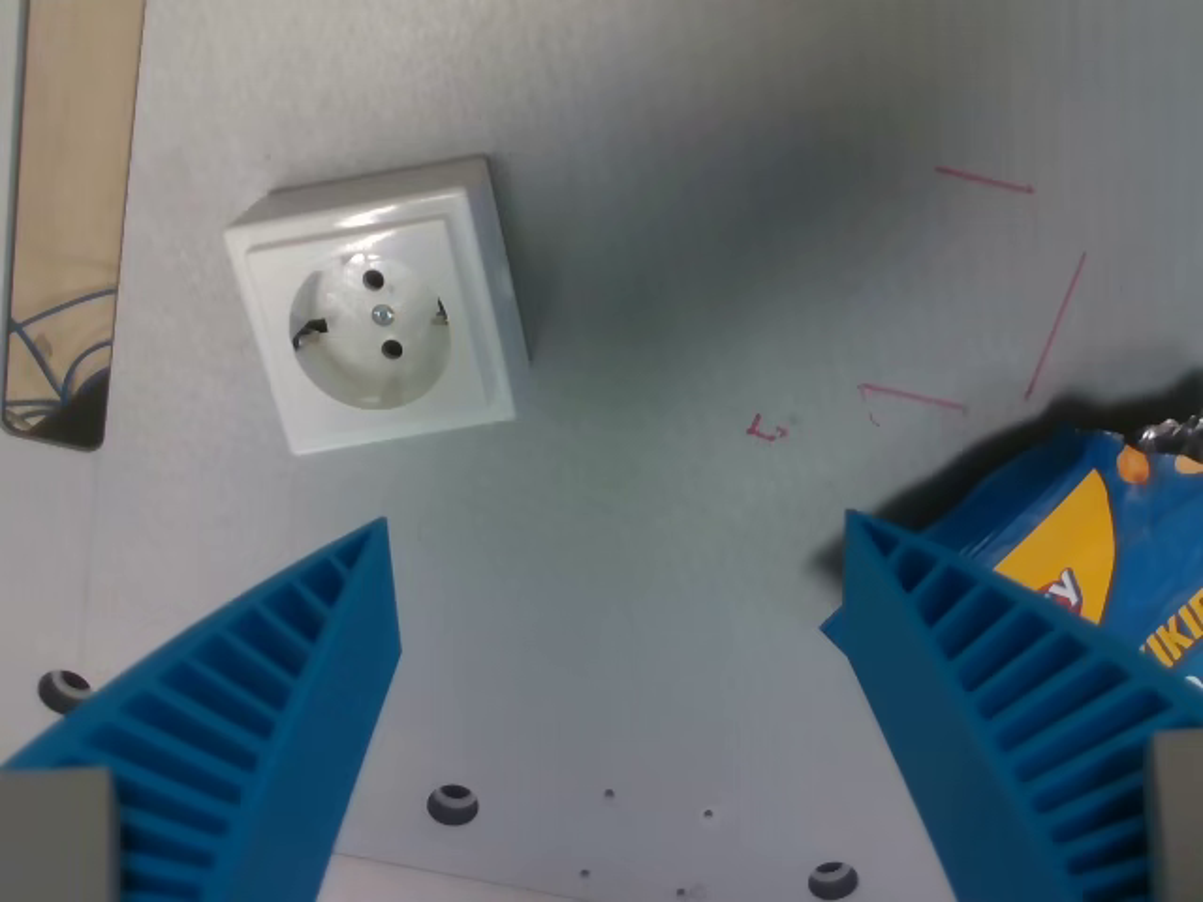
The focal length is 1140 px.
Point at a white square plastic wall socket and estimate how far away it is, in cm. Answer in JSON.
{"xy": [373, 280], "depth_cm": 29.0}
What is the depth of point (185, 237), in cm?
32.4
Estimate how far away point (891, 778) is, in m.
0.411
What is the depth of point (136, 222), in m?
0.322
